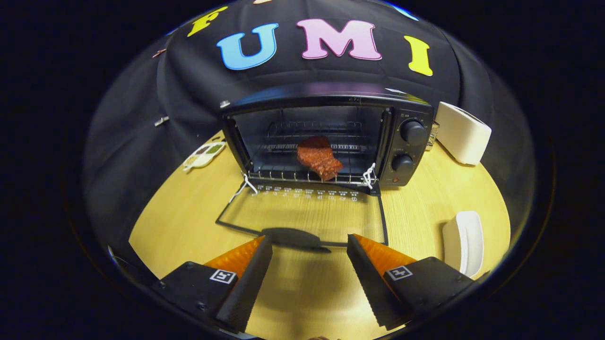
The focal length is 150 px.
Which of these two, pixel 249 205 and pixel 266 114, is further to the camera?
pixel 266 114

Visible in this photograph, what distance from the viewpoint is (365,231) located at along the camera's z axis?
20.9 cm

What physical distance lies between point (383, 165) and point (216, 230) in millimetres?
315

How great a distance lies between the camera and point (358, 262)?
106mm

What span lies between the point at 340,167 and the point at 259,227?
0.550 ft

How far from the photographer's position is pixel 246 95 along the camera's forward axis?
59.5cm

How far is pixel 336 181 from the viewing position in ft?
0.796

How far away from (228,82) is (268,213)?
0.717m

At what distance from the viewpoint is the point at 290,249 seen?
201 mm

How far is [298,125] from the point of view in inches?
15.09

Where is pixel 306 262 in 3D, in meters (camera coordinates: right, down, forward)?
(-0.001, 0.136, 0.182)

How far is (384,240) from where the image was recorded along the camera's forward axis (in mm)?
189

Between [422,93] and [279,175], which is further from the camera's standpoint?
[422,93]

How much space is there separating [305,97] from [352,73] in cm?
54.8

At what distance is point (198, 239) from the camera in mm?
218

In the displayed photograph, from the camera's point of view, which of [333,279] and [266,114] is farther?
[266,114]

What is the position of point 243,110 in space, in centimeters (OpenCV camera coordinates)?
(-9.3, -11.2, 19.5)
